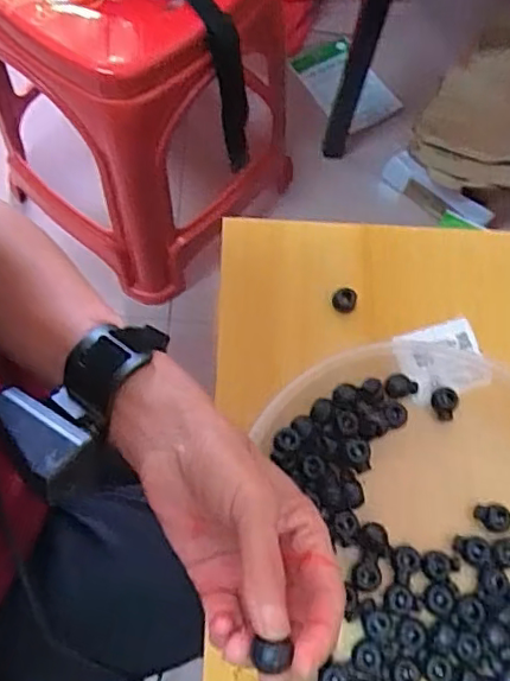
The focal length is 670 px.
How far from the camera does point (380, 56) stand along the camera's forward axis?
1.170 m

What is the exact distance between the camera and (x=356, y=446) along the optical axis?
425 millimetres

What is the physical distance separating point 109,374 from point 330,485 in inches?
6.22

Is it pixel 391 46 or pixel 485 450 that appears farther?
pixel 391 46

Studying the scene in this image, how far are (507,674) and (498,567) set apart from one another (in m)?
0.057

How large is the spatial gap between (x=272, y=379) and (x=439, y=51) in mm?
884

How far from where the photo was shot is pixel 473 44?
105.8cm

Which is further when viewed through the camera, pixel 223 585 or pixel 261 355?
pixel 261 355

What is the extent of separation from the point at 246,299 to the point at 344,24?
2.624 ft

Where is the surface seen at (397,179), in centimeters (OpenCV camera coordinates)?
(21.6, -24.3, 100.5)

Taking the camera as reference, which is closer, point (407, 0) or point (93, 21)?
point (93, 21)

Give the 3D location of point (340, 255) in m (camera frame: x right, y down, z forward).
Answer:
(0.060, -0.059, 0.466)

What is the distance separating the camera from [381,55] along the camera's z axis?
1.167 metres

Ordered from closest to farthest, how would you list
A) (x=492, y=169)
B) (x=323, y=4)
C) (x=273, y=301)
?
1. (x=273, y=301)
2. (x=492, y=169)
3. (x=323, y=4)

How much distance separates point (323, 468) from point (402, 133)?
2.471 feet

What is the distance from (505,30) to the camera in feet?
3.306

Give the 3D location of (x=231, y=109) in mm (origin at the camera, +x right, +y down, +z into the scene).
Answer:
(-24, -243, 691)

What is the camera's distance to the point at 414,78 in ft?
3.893

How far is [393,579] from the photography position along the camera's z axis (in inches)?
16.36

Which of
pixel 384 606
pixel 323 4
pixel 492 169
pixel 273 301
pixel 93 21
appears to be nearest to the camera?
pixel 384 606

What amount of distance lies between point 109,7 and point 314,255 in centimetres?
33.5

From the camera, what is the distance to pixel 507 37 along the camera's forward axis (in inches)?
39.72

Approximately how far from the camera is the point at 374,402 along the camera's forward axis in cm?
44.1
